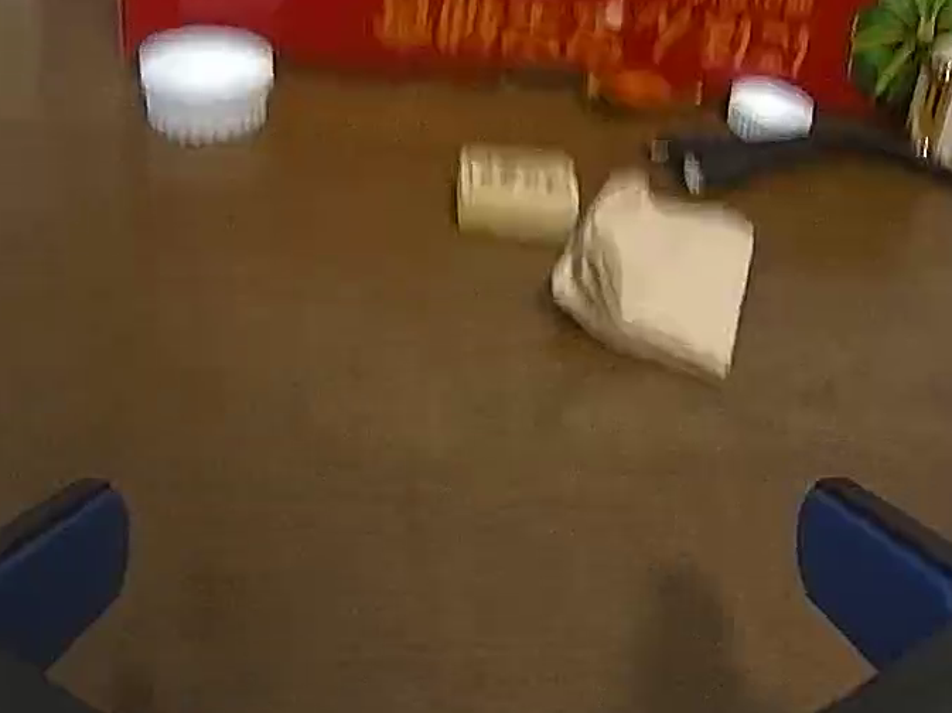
### In a 1x2 grid whose cells are indexed by increasing x, which cell contains the white bottle cap near (x=210, y=82), column 0 or column 1?
column 0

### Suppose the image is cut in two down the middle and only the left piece is saved. Is the white bottle cap near (x=210, y=82) in the saved piece?
yes

